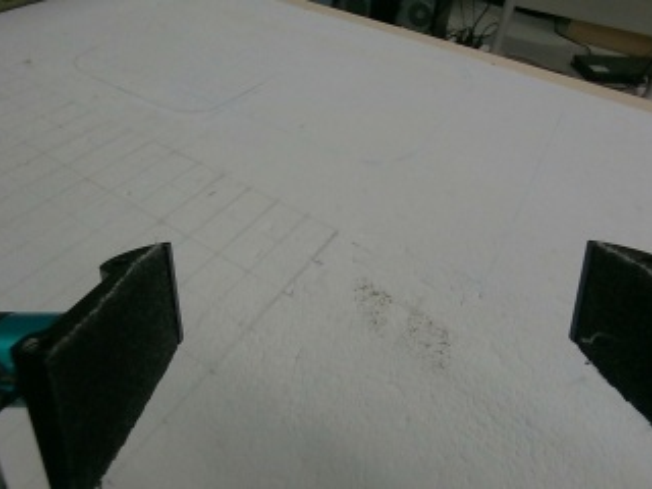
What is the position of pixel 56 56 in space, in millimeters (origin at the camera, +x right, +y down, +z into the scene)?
(-216, -151, 351)

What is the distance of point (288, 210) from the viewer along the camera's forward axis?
23.9cm

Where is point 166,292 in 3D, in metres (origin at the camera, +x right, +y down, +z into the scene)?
(-0.033, 0.010, 0.092)

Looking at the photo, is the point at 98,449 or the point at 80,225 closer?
the point at 98,449

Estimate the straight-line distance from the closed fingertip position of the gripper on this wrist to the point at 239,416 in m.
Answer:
0.083

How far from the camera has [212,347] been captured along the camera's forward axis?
0.586 feet

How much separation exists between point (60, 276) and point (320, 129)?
17.8cm

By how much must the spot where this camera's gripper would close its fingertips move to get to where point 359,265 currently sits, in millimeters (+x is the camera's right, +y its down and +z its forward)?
(7, 2, 102)

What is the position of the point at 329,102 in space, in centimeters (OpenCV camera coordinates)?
(0.2, -10.3, 32.2)

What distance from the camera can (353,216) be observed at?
23.9 centimetres

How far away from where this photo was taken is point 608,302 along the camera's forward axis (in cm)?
8.5

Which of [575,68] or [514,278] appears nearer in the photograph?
[514,278]

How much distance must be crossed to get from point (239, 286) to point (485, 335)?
0.111 m

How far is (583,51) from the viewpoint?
2.065 m

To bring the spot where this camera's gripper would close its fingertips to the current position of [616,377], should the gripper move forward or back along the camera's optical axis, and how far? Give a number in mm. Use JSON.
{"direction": "back", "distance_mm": 29}

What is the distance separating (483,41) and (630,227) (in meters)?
2.048

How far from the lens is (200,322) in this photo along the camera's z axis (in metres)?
0.187

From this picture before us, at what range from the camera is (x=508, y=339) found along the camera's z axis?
190 mm

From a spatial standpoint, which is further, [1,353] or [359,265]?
[359,265]

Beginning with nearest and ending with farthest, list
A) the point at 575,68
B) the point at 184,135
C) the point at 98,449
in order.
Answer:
the point at 98,449 → the point at 184,135 → the point at 575,68

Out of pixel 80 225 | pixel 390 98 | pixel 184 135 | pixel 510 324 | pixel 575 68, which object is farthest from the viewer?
pixel 575 68

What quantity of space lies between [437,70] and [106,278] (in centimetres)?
36.0

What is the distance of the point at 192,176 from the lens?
0.833 ft

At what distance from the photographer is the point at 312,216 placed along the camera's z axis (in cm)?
23.7

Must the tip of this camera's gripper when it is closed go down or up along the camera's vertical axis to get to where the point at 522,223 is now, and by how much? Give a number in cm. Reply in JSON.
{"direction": "up", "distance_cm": 2.0}

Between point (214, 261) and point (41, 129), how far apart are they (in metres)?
0.165

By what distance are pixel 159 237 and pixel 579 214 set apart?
0.230 m
